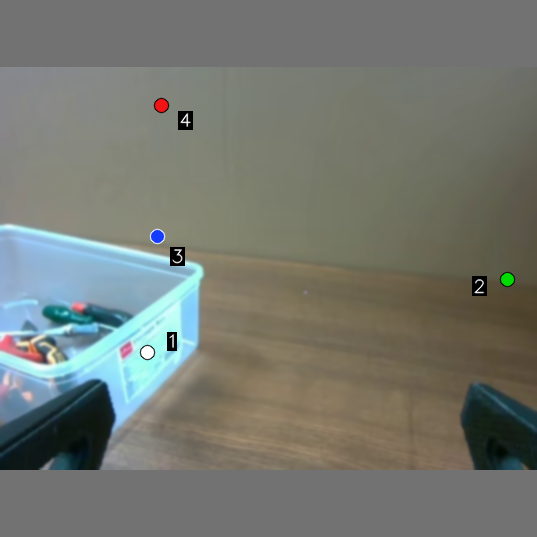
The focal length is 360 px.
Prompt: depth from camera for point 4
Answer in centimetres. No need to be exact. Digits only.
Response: 58

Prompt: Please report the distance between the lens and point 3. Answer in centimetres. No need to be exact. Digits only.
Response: 69

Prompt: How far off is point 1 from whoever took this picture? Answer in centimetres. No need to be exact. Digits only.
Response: 32

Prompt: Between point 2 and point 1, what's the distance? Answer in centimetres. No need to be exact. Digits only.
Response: 57

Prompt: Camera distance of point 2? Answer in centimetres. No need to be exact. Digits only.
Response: 58

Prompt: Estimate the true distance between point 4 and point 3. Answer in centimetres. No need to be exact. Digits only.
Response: 23

